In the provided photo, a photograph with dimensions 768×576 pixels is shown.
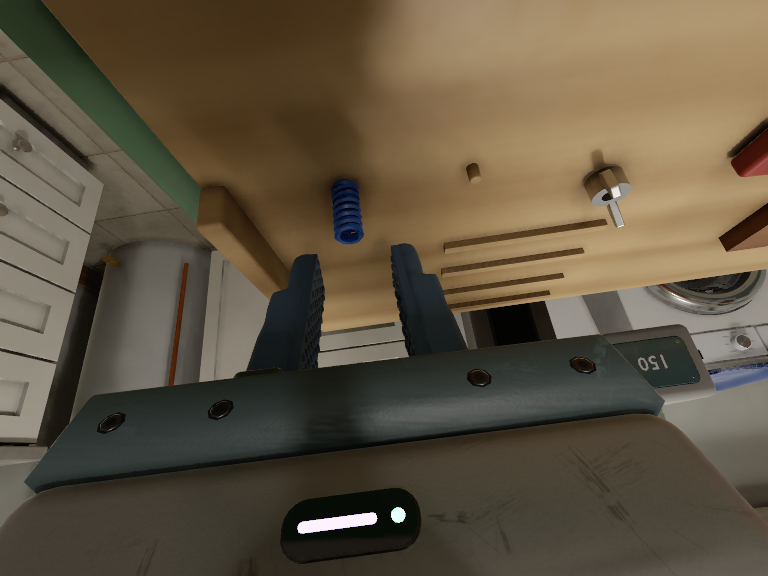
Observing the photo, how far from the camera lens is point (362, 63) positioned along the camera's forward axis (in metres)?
0.118

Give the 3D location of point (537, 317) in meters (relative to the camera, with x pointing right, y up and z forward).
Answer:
(0.314, -0.060, 0.743)

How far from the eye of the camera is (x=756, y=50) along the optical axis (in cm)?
13.0

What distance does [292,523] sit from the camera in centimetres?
5.0

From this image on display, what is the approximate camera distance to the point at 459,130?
5.82 inches

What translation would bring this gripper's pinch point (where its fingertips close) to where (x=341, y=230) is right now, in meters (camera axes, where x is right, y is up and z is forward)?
(-0.006, 0.016, -0.008)

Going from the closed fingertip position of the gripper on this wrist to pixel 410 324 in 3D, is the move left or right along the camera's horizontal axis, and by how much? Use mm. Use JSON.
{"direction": "right", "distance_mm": 20}

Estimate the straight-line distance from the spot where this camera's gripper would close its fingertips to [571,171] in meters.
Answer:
0.117

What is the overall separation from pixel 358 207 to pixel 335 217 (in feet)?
0.038

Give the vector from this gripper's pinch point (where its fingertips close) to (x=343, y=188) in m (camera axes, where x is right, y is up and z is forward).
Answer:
(-0.006, 0.036, 0.000)

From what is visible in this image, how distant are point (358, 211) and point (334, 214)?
1.1 cm

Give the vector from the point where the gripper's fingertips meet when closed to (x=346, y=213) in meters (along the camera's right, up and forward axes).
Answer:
(-0.004, 0.024, -0.006)

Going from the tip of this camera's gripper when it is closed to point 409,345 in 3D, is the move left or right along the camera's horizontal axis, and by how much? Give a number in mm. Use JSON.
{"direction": "right", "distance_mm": 20}

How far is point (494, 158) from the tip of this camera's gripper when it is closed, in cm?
8.0

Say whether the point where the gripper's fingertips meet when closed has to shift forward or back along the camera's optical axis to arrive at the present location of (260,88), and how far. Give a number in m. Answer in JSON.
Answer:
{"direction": "back", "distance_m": 0.041}

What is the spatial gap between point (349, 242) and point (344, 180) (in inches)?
1.12

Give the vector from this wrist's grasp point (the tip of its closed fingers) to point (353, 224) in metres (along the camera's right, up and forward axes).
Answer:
(-0.001, 0.019, -0.008)

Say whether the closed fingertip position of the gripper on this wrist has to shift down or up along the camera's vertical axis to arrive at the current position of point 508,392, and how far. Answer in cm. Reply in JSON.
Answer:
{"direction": "down", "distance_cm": 2.8}

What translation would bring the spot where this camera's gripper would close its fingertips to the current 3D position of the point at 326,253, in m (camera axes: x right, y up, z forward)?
(-0.023, 0.013, 0.060)

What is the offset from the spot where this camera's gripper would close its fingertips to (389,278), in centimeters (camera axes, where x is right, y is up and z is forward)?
(1.6, -0.2, 10.2)
